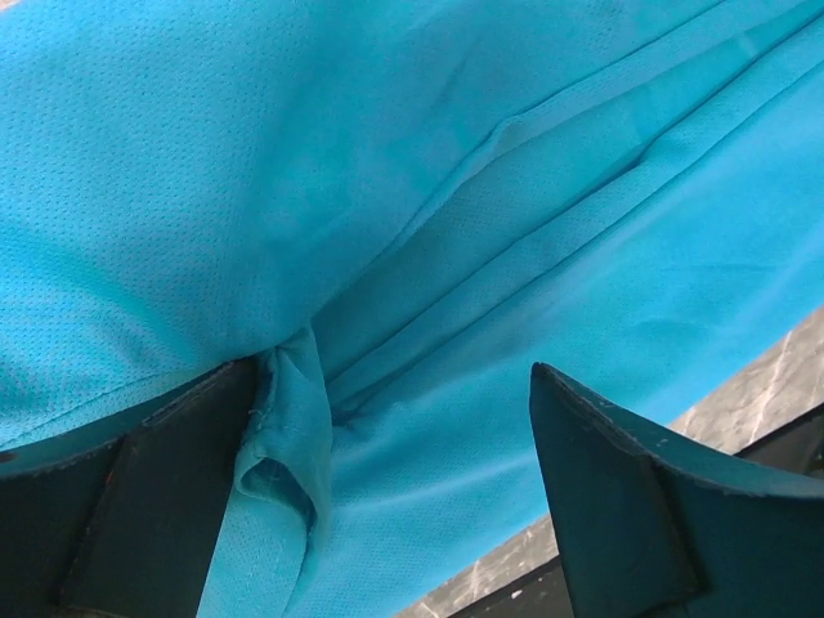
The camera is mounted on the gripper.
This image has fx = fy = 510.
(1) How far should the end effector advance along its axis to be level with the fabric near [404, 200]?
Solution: 3.7 cm forward.
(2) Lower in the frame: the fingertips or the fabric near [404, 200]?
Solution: The fingertips.
